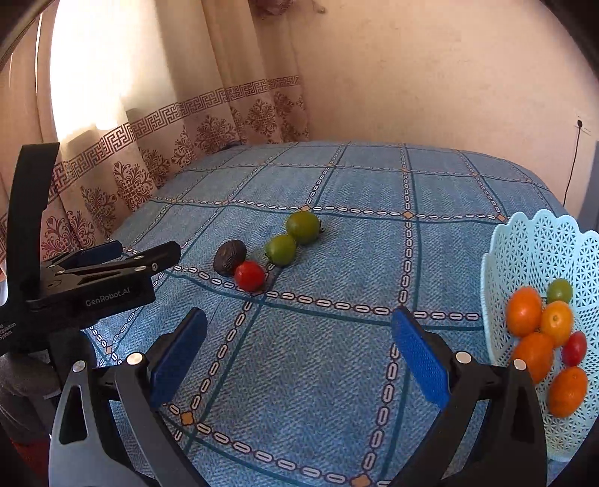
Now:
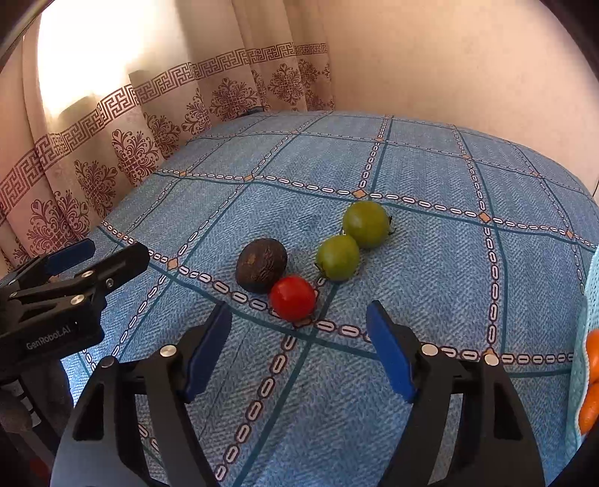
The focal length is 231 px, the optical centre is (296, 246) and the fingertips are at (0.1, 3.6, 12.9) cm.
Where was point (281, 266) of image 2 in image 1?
[242, 257]
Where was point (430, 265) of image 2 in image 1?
[352, 252]
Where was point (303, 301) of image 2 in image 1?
[254, 277]
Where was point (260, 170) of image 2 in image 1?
[234, 196]
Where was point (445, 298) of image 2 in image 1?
[361, 272]
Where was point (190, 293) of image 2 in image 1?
[182, 280]
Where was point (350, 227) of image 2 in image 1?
[290, 230]
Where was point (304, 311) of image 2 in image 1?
[256, 284]
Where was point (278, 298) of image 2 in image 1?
[238, 275]
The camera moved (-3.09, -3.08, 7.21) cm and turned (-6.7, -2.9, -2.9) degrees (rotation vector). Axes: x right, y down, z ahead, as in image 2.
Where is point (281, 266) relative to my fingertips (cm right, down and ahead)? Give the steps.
In image 1: (242, 257)
Lens distortion: small
Corrected for the turn = (242, 257) rotated by (6.7, 2.9, 2.9) degrees = (254, 228)
Shift in y = 228 - 266 = -38 px
Pixels from centre = 228 - 246 = -18 px
Depth = (focal length * move down - pixels from centre * move ahead) / shift = (231 * (-3.08) - (-18) * 7.21) / (-38) = (-711.48 - (-129.78)) / (-38) = -581.7 / (-38) = 15.3 cm
Right of the camera = (x - centre x) * depth / focal length = (281 - 296) * 15.3 / 231 = -1.0 cm
Down from the camera = (y - centre y) * depth / focal length = (266 - 246) * 15.3 / 231 = 1.3 cm
Offset = (right, down, depth) - fingertips = (-1.0, 1.3, 15.3) - (0.1, 3.6, 12.9) = (-1.1, -2.3, 2.4) cm
Is that point where the fingertips would close? no
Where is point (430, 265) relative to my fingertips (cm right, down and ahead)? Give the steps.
In image 1: (352, 252)
Lens distortion: too large to triangulate
Depth ~ 14.6 cm
Right of the camera ~ 9.7 cm
Down from the camera ~ 1.4 cm
Offset = (right, down, depth) - fingertips = (9.7, 1.4, 14.6) - (0.1, 3.6, 12.9) = (9.6, -2.2, 1.7) cm
Is that point where the fingertips would close? no
